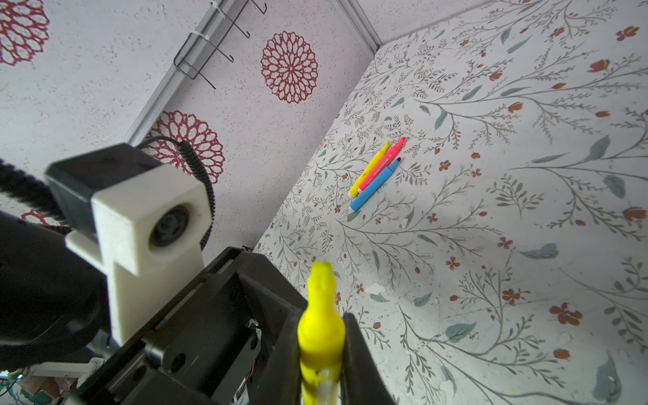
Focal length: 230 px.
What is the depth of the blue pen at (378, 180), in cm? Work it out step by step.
True size ≈ 11.9 cm
Opposite edges: (351, 209), (400, 158)
Size in the image = √((400 − 351)² + (209 − 158)²) = 71 px
Depth = focal length × true size / size in the image = 230 × 11.9 / 71 = 38.5 cm
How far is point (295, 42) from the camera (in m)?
0.630
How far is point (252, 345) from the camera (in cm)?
15.8
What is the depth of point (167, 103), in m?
0.513
